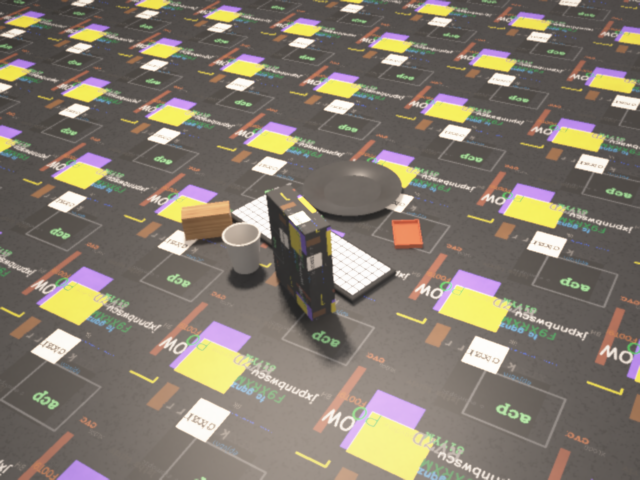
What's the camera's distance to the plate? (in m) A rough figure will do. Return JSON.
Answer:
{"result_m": 1.8}
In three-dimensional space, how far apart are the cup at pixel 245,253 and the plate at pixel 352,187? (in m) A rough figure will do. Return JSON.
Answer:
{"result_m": 0.4}
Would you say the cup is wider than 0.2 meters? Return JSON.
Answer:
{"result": false}
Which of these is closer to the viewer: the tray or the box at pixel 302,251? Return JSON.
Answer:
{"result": "box"}
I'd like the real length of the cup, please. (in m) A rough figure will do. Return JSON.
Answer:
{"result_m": 0.1}
